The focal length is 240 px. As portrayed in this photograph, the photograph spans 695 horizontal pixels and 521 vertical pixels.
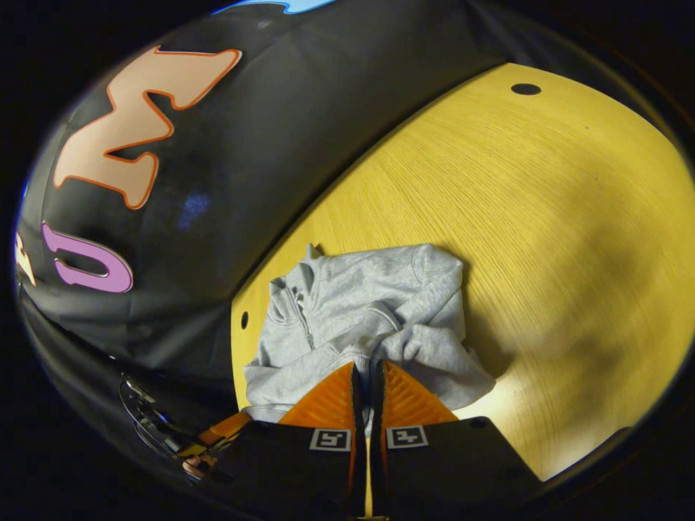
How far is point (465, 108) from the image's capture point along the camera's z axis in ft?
0.908

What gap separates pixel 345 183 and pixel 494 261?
0.334 m

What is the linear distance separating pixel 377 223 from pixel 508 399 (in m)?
0.304

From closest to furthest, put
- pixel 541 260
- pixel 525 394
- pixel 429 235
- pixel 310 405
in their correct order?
pixel 310 405 → pixel 525 394 → pixel 541 260 → pixel 429 235

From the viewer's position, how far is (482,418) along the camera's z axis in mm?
56

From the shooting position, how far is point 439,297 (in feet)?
0.629

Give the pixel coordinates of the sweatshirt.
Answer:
[362, 312]

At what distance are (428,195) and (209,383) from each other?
3.319 ft

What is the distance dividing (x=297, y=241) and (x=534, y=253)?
433 mm

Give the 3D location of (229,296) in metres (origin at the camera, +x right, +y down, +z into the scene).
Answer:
(-0.359, 0.120, 0.633)

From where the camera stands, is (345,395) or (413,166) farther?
(413,166)

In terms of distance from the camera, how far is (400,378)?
0.108m

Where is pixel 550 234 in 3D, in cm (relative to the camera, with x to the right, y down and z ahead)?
(18.9, -3.0, 15.5)

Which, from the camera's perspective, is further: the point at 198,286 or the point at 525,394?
the point at 198,286

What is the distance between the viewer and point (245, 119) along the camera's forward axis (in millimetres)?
269

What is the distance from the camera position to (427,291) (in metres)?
0.202

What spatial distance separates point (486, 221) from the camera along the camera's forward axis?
0.699ft

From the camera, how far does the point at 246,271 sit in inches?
22.67
